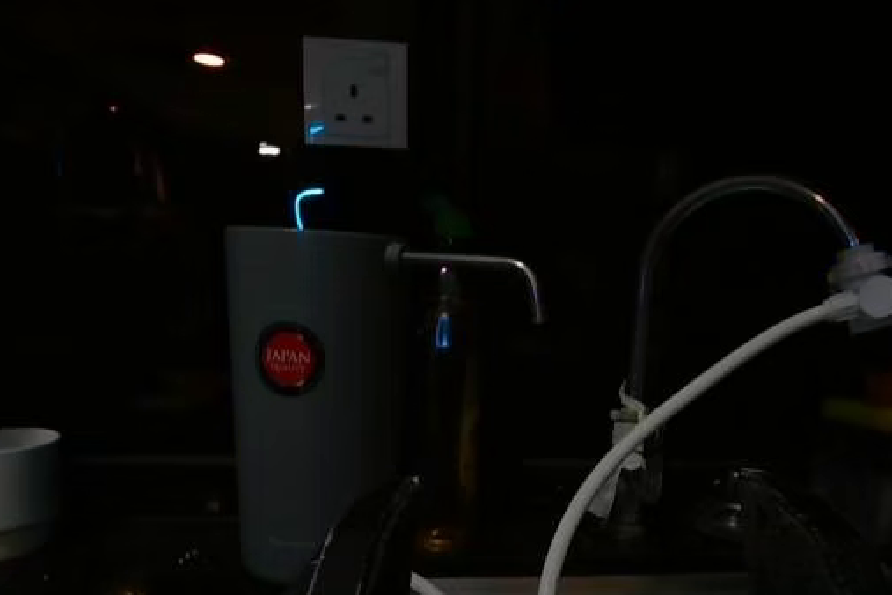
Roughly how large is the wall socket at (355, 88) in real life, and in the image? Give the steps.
Real size ≈ 7.9 cm
Edge pixels: (355, 41), (355, 145)
Apparent size = 145 − 41 = 104 px
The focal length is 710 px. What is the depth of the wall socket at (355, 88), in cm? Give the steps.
Distance = focal length × real size ÷ apparent size = 710 × 7.9 ÷ 104 = 53.9 cm
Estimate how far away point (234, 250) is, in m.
0.462
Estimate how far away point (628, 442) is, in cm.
34.6
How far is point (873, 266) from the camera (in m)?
0.448
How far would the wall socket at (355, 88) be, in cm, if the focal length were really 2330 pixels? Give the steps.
Distance = focal length × real size ÷ apparent size = 2330 × 7.9 ÷ 104 = 177.0 cm
